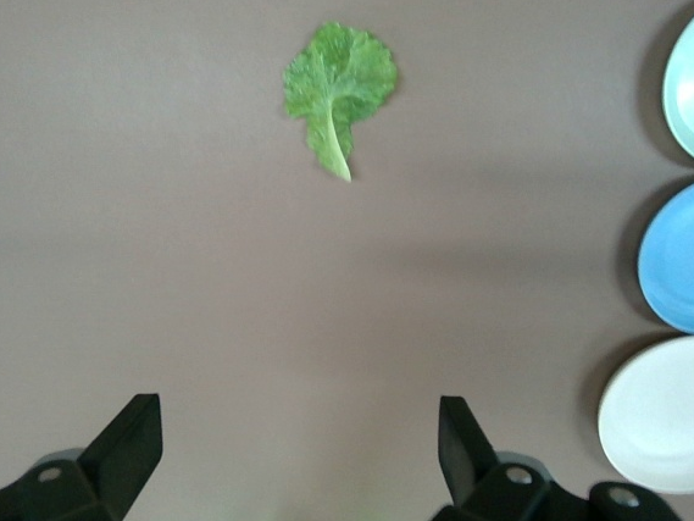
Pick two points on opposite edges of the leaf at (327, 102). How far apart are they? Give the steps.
Real span ≈ 13.8 cm
Opposite edges: (308, 144), (362, 31)
Span in pixels = √((362 - 308)² + (144 - 31)²) = 125 px
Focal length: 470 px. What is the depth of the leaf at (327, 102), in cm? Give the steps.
Depth = focal length · real span / span in pixels = 470 · 13.8 / 125 = 51.9 cm
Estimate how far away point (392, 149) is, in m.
0.56
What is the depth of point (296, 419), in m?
0.65
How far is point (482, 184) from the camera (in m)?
0.57
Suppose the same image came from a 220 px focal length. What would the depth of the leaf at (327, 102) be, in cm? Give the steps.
Depth = focal length · real span / span in pixels = 220 · 13.8 / 125 = 24.3 cm
